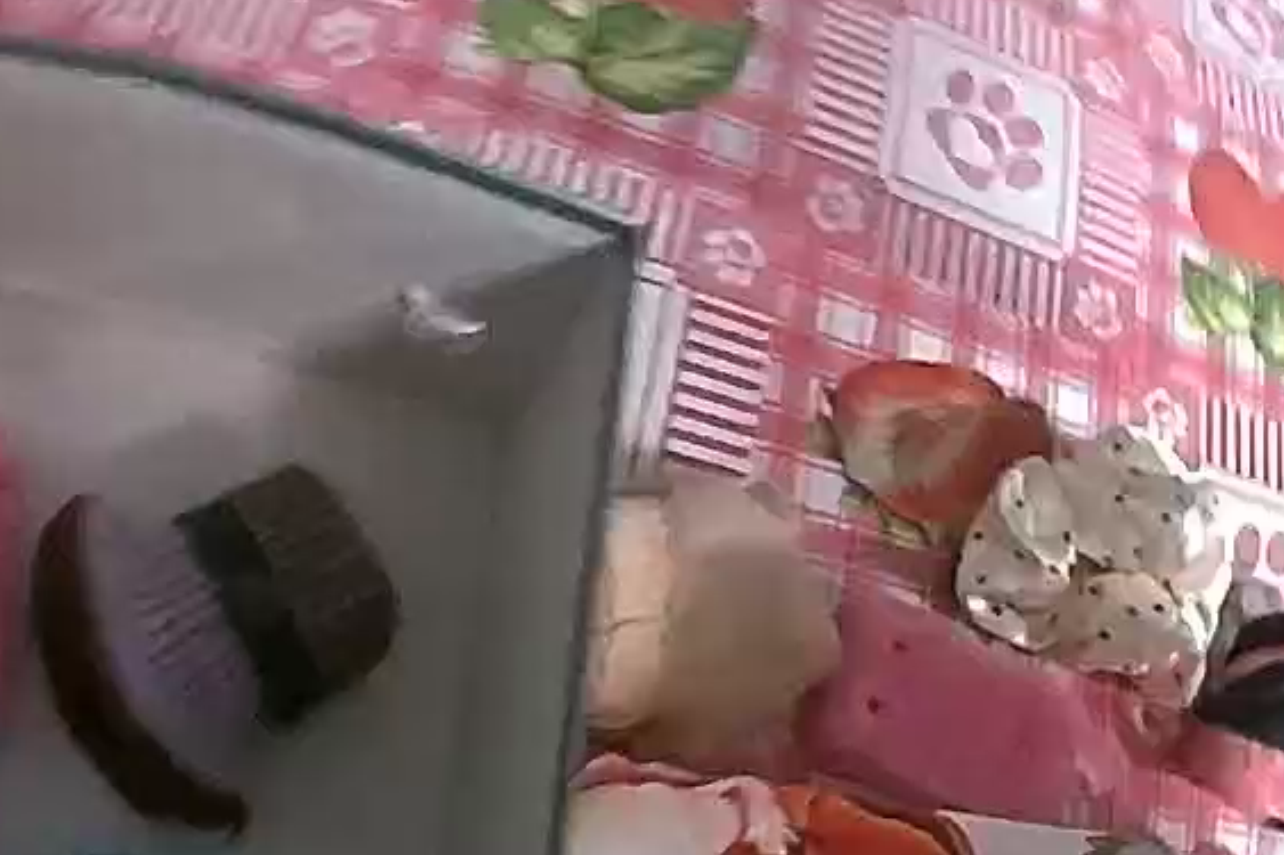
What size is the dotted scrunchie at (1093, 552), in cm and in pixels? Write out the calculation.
Physical span ≈ 6.7 cm
Edge pixels: (1063, 667), (1144, 435)
Apparent span = √((1144 − 1063)² + (667 − 435)²) = 246 px
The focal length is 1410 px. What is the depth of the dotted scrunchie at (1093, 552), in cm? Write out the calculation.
Distance = focal length × physical span ÷ apparent span = 1410 × 6.7 ÷ 246 = 38.4 cm
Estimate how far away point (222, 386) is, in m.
0.31
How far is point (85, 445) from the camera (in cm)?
29.5
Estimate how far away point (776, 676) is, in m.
0.32
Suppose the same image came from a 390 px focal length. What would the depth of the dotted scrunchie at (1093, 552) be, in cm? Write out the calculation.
Distance = focal length × physical span ÷ apparent span = 390 × 6.7 ÷ 246 = 10.6 cm
